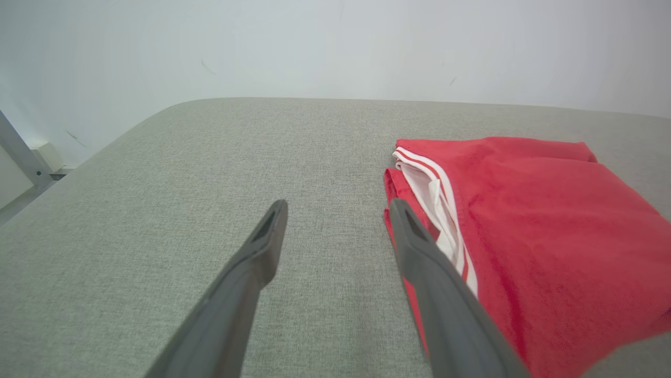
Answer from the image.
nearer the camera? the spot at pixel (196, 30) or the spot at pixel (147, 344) The spot at pixel (147, 344).
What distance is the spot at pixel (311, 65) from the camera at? 60.0 centimeters.
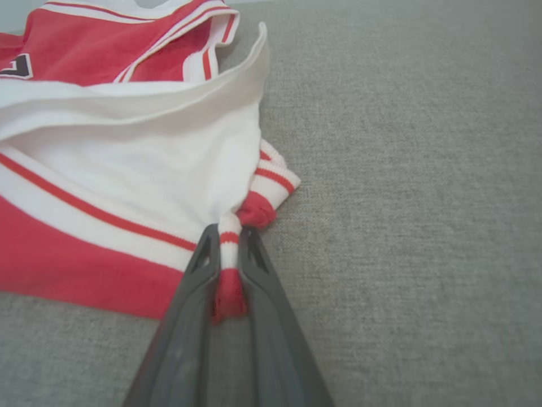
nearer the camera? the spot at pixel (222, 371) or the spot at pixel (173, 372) The spot at pixel (173, 372).
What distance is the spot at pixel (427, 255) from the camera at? 9.8 centimeters.
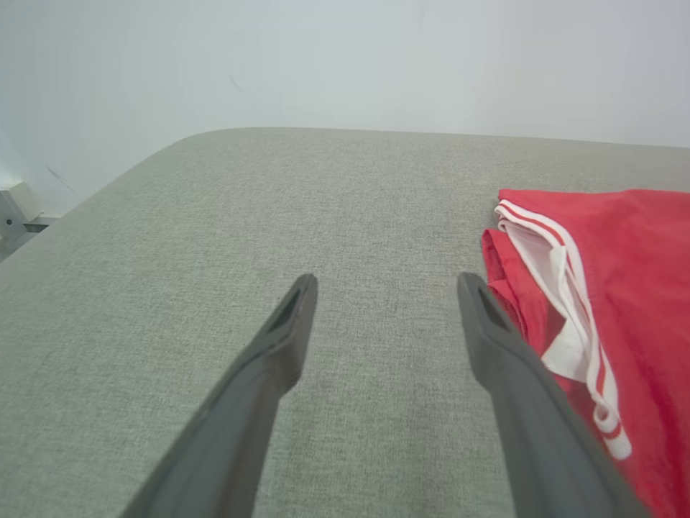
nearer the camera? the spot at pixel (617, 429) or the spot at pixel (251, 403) The spot at pixel (251, 403).
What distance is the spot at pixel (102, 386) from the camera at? 18.9 centimeters.
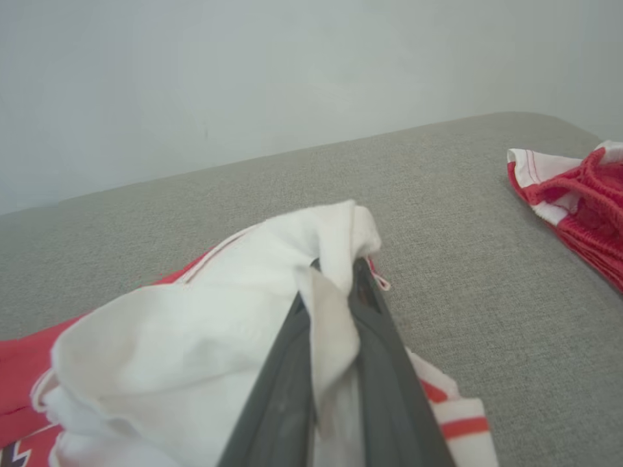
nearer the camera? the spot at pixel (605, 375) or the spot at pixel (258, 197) The spot at pixel (605, 375).
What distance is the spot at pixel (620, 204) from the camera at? 15.5 centimeters.
